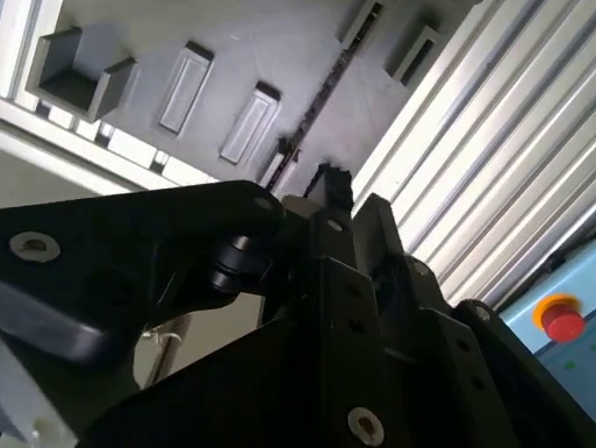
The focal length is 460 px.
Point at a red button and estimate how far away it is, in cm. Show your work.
Pixel: (562, 324)
Opposite edges: (547, 308), (577, 338)
Apparent size = √((577 - 547)² + (338 - 308)²) = 42 px
Physical size ≈ 3.1 cm
Depth = focal length × physical size / apparent size = 460 × 3.1 / 42 = 34.0 cm
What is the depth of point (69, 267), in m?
0.07
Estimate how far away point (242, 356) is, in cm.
7.5
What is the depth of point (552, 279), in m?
0.35
